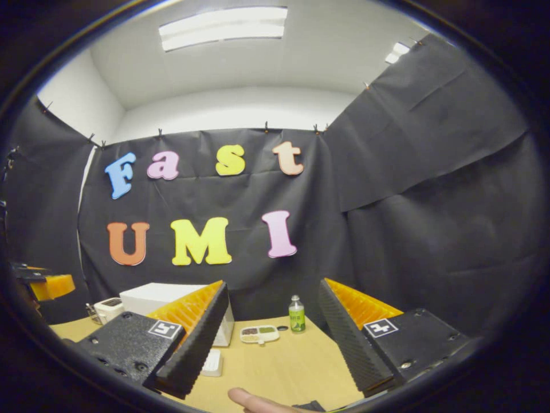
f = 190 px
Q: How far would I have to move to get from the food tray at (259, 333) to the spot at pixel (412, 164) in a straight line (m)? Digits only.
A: 1.095
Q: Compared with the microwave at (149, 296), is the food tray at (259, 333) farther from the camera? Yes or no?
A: yes
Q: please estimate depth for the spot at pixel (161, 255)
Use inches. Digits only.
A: 35.7
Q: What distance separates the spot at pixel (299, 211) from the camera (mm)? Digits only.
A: 1108
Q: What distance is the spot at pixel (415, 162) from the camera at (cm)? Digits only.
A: 62.1
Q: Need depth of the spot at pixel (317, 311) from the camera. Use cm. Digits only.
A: 90.7
